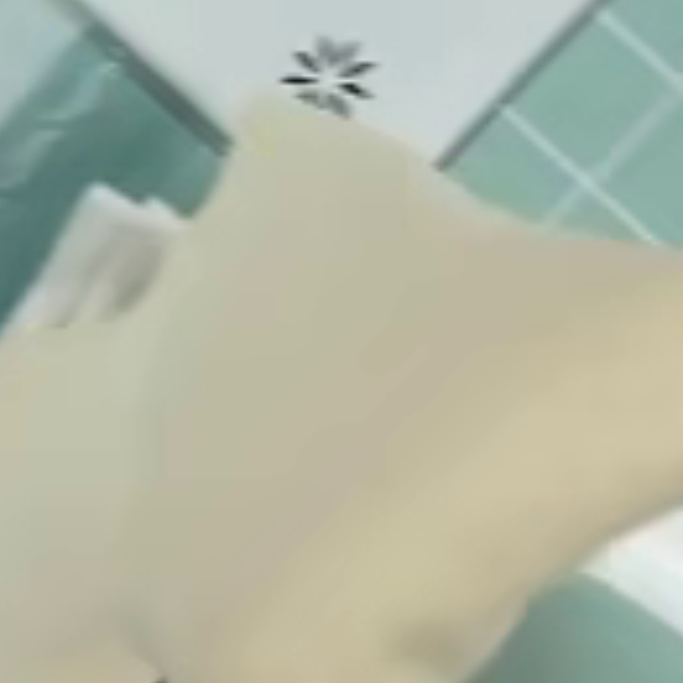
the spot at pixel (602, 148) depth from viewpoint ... 0.533 m.
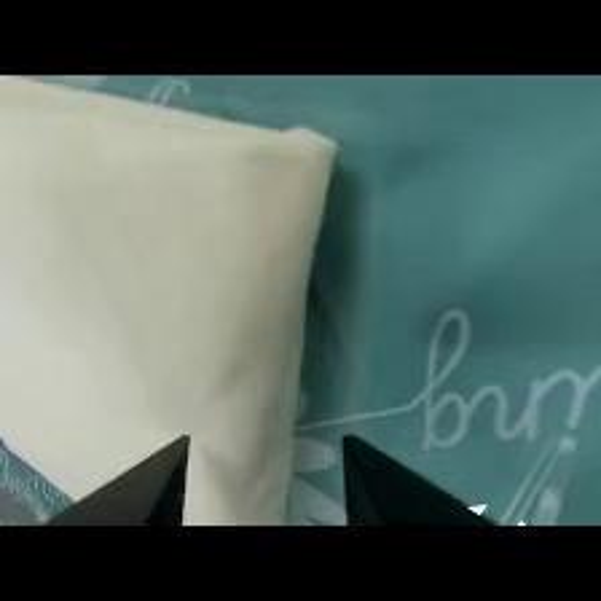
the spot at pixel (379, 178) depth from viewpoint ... 0.158 m.
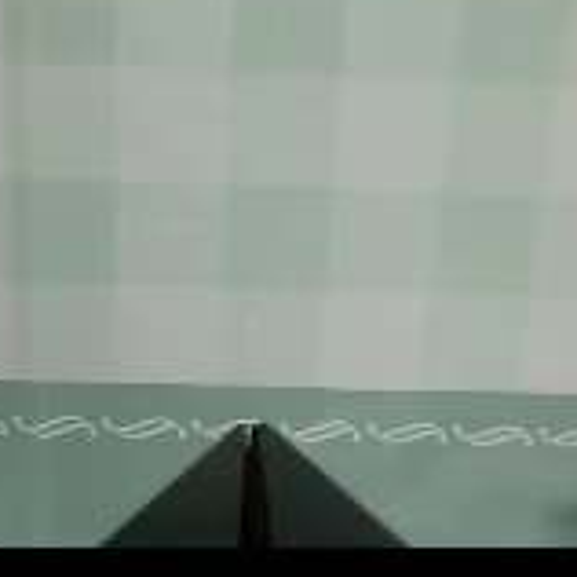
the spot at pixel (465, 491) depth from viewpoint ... 0.364 m.
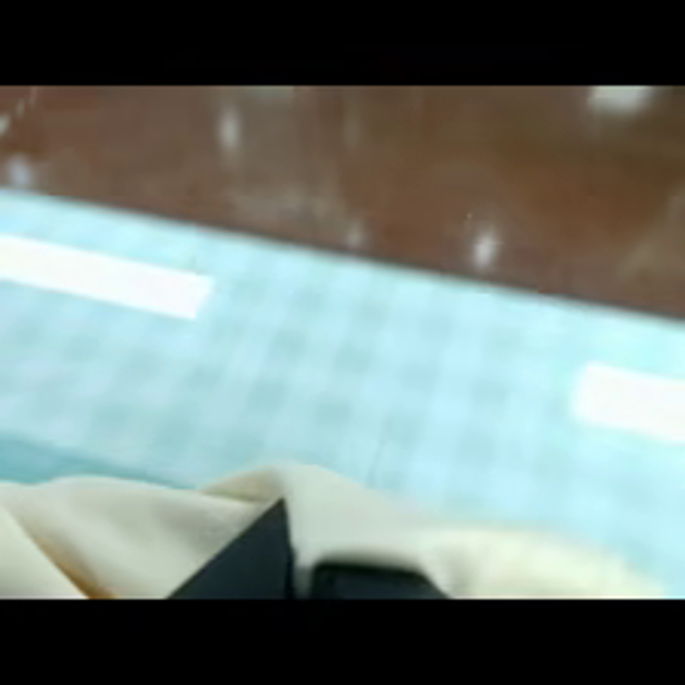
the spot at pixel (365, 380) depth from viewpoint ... 0.794 m.
